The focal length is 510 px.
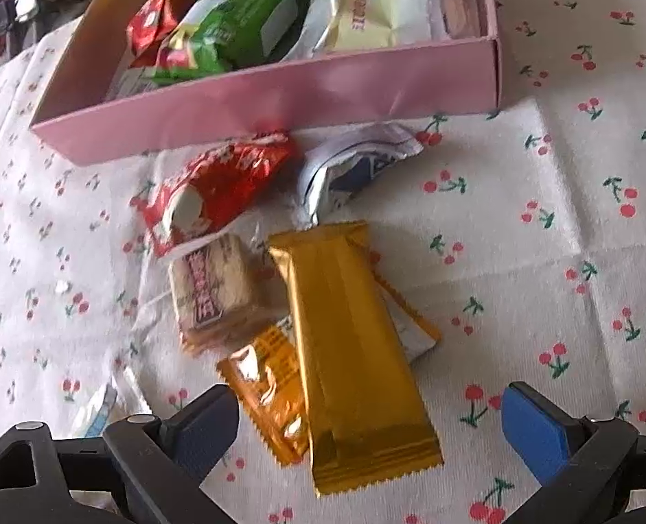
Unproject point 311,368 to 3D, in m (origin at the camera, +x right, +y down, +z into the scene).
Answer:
(-0.004, 0.034, 0.164)

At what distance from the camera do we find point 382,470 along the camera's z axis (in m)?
0.15

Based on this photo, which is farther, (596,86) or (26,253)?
(26,253)

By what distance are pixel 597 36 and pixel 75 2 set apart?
1.33 meters

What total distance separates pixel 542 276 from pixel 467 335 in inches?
1.41

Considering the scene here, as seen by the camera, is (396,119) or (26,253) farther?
(26,253)

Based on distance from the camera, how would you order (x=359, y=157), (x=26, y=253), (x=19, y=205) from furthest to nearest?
(x=19, y=205) > (x=26, y=253) > (x=359, y=157)

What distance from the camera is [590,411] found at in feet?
0.50

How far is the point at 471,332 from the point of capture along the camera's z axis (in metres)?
0.18

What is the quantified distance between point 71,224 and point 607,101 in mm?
285

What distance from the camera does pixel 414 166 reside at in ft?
0.70

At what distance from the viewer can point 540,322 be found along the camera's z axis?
0.559ft

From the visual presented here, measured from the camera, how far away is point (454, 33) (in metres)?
0.20

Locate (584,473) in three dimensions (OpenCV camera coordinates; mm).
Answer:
(40, 33, 67)

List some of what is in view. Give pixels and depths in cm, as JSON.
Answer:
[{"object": "silver packet", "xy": [349, 166], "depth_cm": 20.4}, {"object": "red packet", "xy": [218, 190], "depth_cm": 21.6}, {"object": "gold bar wrapper", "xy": [344, 344], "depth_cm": 16.7}, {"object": "cracker pack", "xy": [215, 292], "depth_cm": 19.8}, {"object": "orange packet", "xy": [267, 385], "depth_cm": 18.6}, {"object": "pink box", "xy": [259, 104], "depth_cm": 22.5}]

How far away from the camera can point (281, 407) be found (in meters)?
0.18

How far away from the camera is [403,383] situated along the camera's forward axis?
15.9 cm

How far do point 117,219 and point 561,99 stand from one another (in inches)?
8.94
